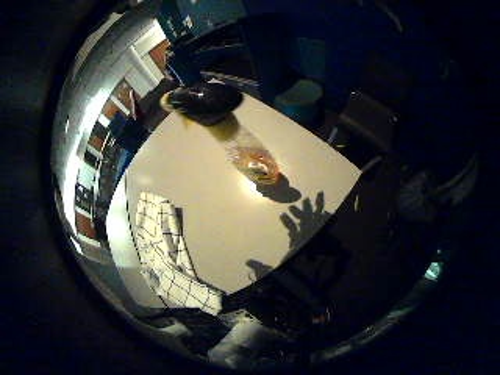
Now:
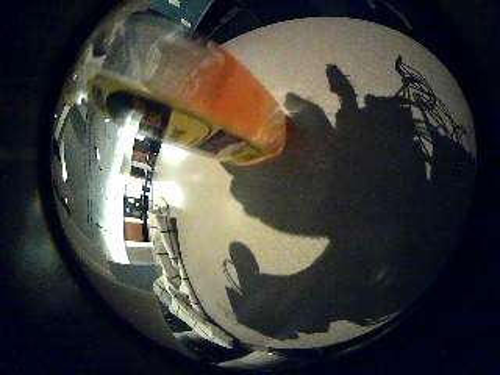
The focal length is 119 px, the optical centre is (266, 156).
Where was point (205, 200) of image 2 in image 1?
[220, 194]
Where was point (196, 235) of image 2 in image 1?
[209, 212]
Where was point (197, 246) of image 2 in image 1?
[210, 218]
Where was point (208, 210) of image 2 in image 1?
[222, 198]
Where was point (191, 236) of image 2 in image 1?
[204, 215]
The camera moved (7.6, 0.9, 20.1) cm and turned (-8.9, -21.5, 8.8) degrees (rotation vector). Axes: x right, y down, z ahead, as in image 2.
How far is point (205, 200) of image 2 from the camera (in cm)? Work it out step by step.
Same point in image 1: (220, 194)
Lens distortion: too large to triangulate
Depth by eye ≈ 12.1 cm
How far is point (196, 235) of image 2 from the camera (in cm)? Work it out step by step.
Same point in image 1: (209, 212)
Lens distortion: too large to triangulate
Depth by eye ≈ 12.1 cm
